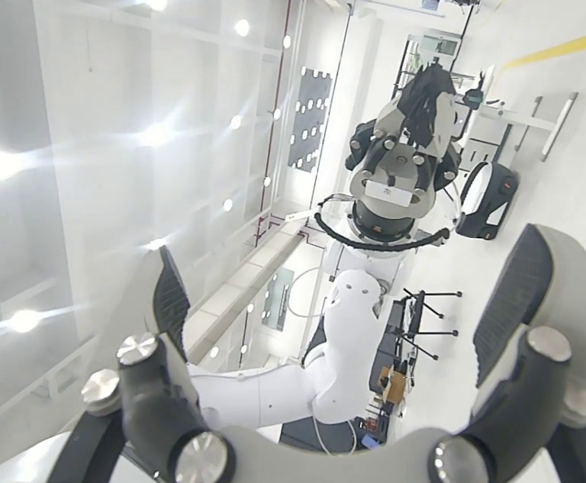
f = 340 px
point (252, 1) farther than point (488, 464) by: 7.1 m
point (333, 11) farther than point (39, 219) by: 3.2 m
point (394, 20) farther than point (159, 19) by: 2.2 m
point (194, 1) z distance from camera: 6.0 m
